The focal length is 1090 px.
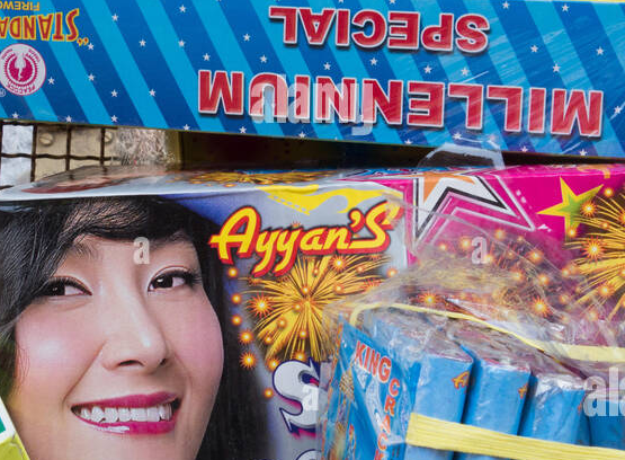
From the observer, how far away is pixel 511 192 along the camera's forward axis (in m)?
0.78

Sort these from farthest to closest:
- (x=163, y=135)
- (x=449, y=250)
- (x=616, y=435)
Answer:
(x=163, y=135) > (x=449, y=250) > (x=616, y=435)

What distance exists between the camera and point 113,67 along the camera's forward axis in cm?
80

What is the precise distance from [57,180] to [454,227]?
1.13 feet

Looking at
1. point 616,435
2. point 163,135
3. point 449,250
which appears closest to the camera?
point 616,435

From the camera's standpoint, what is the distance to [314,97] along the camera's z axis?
0.80 meters

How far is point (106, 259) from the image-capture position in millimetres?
779

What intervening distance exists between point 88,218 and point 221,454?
190 millimetres

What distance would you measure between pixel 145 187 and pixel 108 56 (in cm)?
10

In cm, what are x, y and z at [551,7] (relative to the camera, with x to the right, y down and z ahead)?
(17, -16, 78)

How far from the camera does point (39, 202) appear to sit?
30.5 inches

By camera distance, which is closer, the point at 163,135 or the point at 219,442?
the point at 219,442

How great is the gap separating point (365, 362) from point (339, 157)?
12.4 inches

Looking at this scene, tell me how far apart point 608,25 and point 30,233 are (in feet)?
1.44

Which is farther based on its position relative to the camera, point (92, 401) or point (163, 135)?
point (163, 135)

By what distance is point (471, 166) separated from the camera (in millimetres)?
830

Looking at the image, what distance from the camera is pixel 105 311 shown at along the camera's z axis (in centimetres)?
78

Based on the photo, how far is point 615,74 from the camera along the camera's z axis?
79 cm

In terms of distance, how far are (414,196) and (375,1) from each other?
14cm

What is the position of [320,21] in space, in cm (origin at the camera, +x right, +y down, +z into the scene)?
(1, -15, 78)

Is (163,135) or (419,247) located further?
(163,135)

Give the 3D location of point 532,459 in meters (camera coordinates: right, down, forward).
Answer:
(0.10, 0.11, 0.52)

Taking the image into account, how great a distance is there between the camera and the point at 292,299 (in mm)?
771
